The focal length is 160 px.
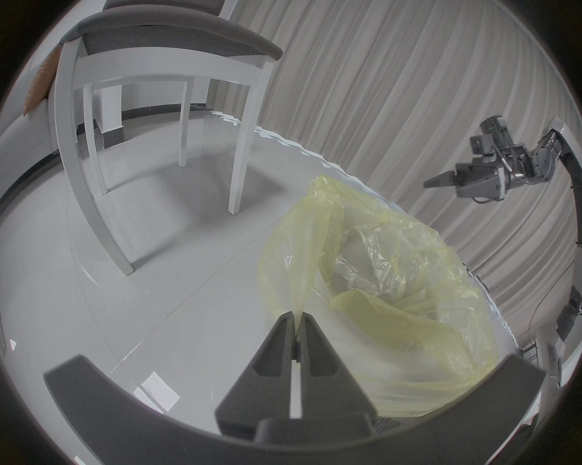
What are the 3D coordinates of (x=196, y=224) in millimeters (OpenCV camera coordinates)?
(-266, -24, 402)

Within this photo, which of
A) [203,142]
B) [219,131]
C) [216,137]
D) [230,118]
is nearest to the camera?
[203,142]

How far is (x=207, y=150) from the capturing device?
73.0 cm

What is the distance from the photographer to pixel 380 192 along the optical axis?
1169 mm

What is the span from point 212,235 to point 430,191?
142.1 centimetres

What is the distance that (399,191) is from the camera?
1.075 meters

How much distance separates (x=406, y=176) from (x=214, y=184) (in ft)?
4.114

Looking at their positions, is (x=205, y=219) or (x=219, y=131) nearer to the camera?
(x=205, y=219)

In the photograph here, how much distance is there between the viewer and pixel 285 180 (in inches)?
29.82

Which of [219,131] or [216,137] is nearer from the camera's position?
[216,137]

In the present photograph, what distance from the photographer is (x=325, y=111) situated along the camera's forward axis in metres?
1.026

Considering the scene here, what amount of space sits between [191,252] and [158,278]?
0.100 m

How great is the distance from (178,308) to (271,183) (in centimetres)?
58.6

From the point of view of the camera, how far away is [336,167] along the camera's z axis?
1.247m

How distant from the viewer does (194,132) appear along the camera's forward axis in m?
0.865

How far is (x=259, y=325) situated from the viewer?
0.960 ft

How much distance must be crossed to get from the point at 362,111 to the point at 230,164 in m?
1.032

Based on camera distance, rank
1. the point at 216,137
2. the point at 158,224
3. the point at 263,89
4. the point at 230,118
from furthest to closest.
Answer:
1. the point at 230,118
2. the point at 216,137
3. the point at 158,224
4. the point at 263,89

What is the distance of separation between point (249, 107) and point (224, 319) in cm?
44.3

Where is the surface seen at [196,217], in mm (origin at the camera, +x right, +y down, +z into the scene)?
(-278, -47, 418)

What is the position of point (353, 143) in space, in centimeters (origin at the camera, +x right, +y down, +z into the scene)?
(48.5, -70.3, 109.1)

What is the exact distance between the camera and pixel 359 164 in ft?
3.707

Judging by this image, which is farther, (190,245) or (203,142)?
(203,142)
